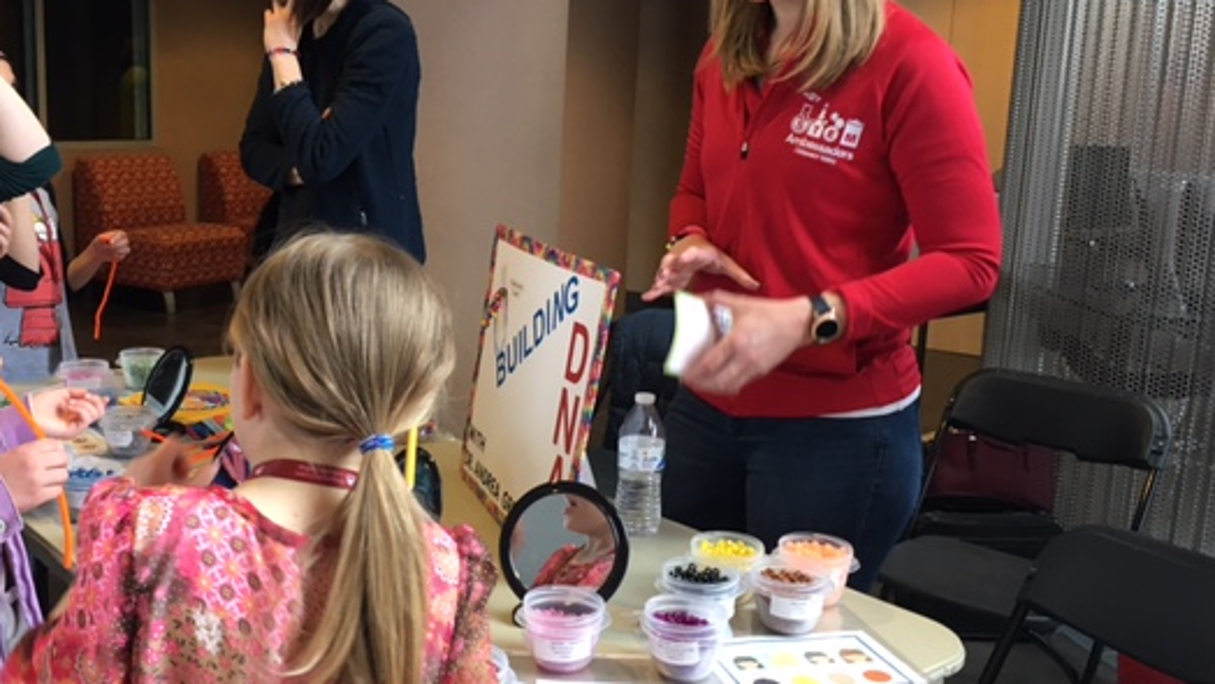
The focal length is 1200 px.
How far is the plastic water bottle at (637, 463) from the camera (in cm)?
178.8
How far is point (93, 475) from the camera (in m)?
1.96
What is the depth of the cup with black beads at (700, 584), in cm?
151.6
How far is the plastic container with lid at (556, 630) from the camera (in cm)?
140.0
